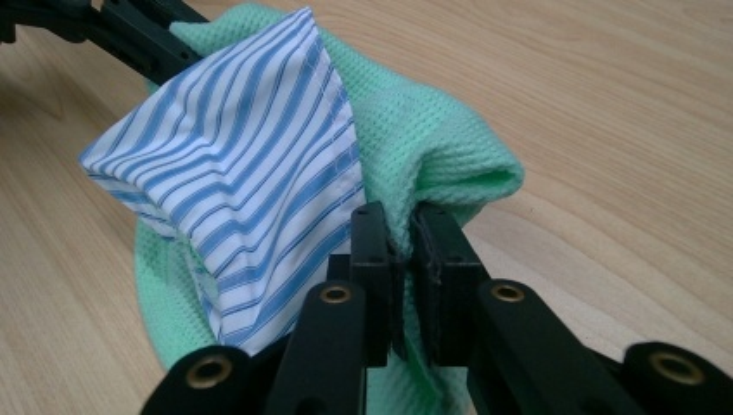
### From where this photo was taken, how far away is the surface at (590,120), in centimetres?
18.4 cm

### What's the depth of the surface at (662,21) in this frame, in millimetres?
218 mm

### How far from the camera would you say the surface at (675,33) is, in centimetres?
21.1 cm

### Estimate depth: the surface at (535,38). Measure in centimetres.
21.7 cm

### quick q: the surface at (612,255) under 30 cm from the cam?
Yep

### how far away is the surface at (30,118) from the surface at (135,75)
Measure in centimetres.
6.1 cm

